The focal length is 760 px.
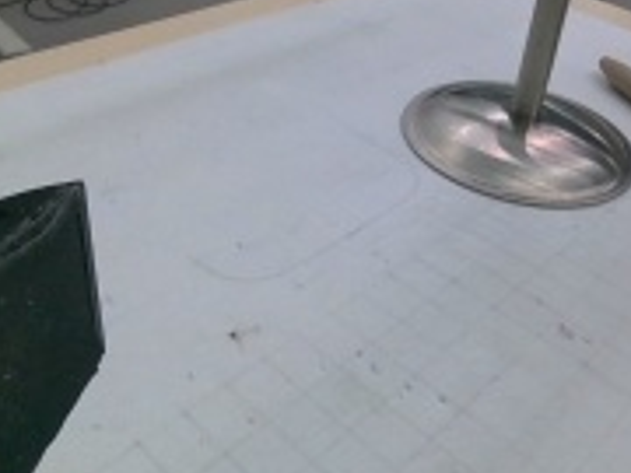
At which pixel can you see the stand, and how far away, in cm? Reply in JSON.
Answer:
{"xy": [517, 145], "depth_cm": 46.0}

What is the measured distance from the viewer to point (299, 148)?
446 mm

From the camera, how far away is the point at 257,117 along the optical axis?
1.547 ft

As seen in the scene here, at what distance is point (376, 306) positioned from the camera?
34.5cm

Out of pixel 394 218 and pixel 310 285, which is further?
pixel 394 218

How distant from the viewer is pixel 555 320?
1.139 ft

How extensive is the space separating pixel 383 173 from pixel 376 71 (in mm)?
134

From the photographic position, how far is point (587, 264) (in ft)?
1.253

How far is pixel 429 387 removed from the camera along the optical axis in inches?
12.23

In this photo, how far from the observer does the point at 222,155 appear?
0.435 m

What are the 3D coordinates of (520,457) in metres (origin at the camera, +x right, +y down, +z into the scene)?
(0.077, 0.082, 0.286)

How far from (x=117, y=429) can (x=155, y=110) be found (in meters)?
0.236

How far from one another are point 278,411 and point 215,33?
0.354 m

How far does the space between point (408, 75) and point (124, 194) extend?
23.7 cm

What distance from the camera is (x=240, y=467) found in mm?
277

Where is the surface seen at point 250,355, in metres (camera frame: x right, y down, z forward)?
(-0.025, 0.048, 0.318)

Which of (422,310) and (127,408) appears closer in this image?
(127,408)

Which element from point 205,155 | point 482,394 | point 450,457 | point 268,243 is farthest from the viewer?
point 205,155
